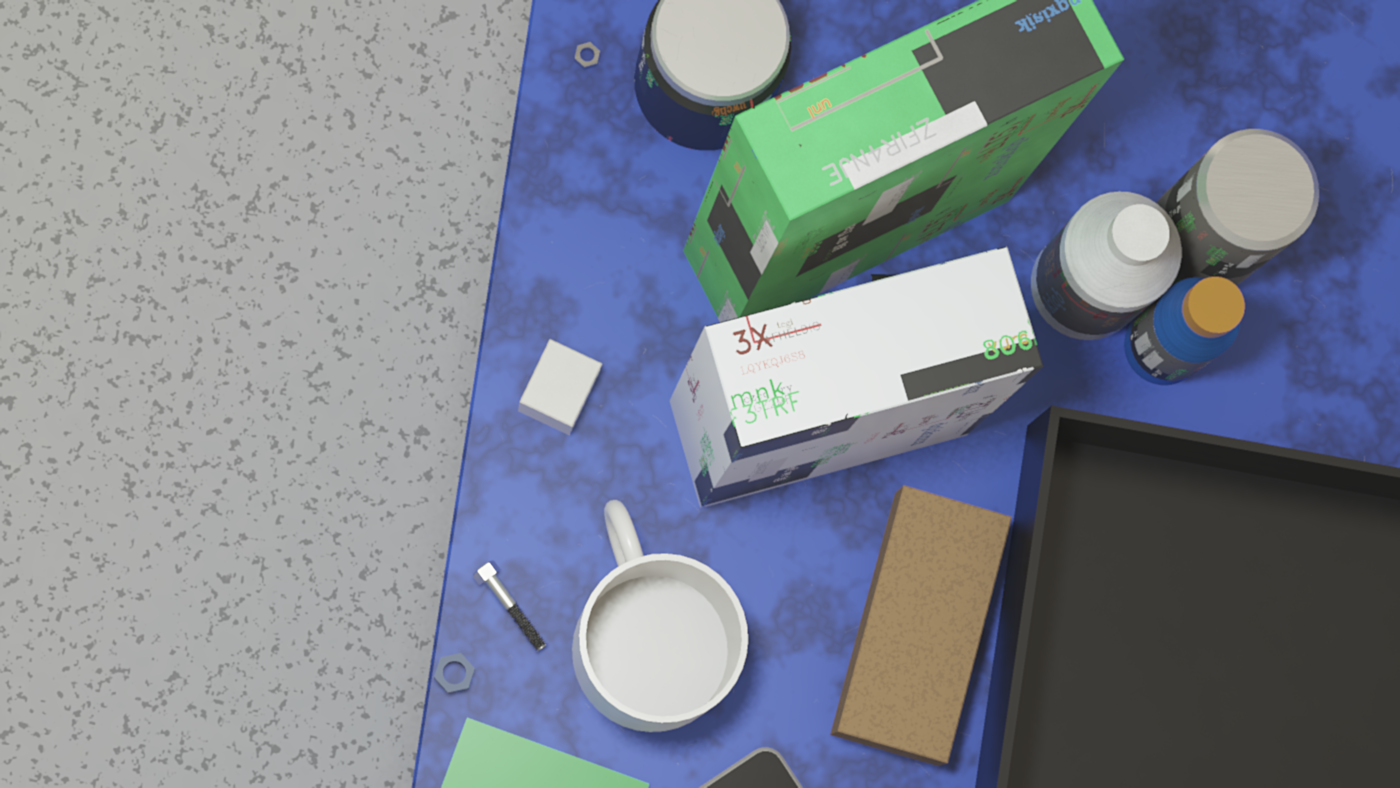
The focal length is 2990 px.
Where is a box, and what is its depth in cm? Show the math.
Position in the image: (921, 626)
Opposite edges: (888, 751), (955, 500)
Apparent size = sqrt((955 - 888)^2 + (751 - 500)^2) = 260 px
Actual size ≈ 14.1 cm
Distance from the camera = focal length * actual size / apparent size = 2990 * 14.1 / 260 = 162.2 cm
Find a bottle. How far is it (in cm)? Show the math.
Position in the image: (1106, 265)
Opposite edges: (1065, 226), (1146, 307)
Apparent size = sqrt((1146 - 1065)^2 + (307 - 226)^2) = 115 px
Actual size ≈ 6.1 cm
Distance from the camera = focal length * actual size / apparent size = 2990 * 6.1 / 115 = 158.6 cm
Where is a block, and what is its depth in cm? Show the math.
Position in the image: (559, 387)
Opposite edges: (542, 422), (576, 352)
Apparent size = sqrt((576 - 542)^2 + (422 - 352)^2) = 78 px
Actual size ≈ 4.2 cm
Distance from the camera = focal length * actual size / apparent size = 2990 * 4.2 / 78 = 161.0 cm
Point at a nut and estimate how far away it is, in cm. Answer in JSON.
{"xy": [447, 661], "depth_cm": 160.3}
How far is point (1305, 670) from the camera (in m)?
1.653
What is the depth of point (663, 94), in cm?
160.2
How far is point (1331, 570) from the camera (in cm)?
166.4
